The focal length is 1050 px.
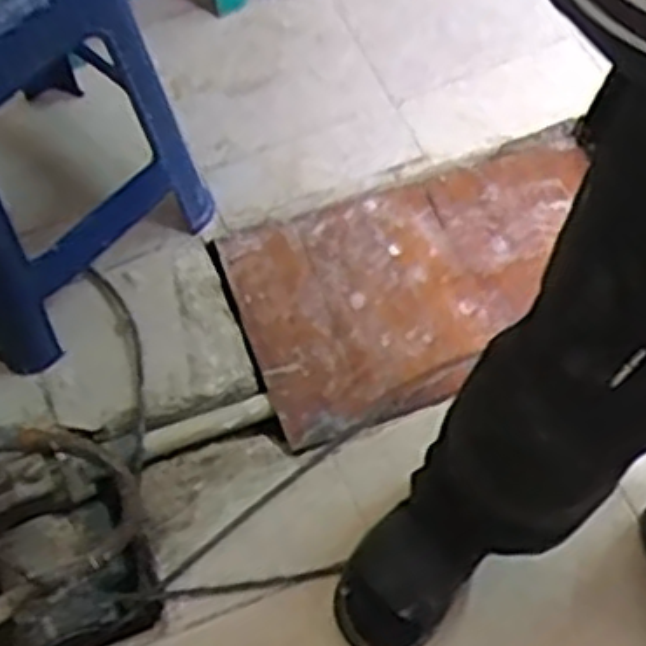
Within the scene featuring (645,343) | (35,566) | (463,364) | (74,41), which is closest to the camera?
(645,343)

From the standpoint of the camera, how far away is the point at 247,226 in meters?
1.431

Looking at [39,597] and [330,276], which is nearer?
[39,597]

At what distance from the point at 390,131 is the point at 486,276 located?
10.41 inches

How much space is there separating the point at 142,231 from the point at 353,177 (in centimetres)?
32.6

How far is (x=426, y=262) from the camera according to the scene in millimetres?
1430

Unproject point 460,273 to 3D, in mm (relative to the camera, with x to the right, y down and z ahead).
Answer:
(183, -66, 1426)

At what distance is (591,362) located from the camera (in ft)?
2.231

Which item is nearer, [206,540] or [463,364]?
[206,540]

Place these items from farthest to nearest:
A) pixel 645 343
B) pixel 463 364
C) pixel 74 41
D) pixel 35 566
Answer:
pixel 463 364, pixel 35 566, pixel 74 41, pixel 645 343

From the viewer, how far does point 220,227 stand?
141.7 centimetres

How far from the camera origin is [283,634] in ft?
3.805

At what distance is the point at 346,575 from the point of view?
1.135 metres

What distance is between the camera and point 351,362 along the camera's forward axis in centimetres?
135.1

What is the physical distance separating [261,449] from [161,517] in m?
0.147

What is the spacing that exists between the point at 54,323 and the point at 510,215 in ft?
2.077

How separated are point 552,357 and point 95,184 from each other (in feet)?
3.454

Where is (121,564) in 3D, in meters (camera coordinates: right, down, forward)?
(-0.228, 0.273, 1.179)

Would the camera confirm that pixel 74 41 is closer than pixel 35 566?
Yes

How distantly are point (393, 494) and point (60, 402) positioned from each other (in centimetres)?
42.3

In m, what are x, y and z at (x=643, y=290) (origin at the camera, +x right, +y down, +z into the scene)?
(0.190, -0.019, 0.634)

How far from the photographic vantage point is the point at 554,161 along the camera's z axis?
1.519 metres

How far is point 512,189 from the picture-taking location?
149.3 cm
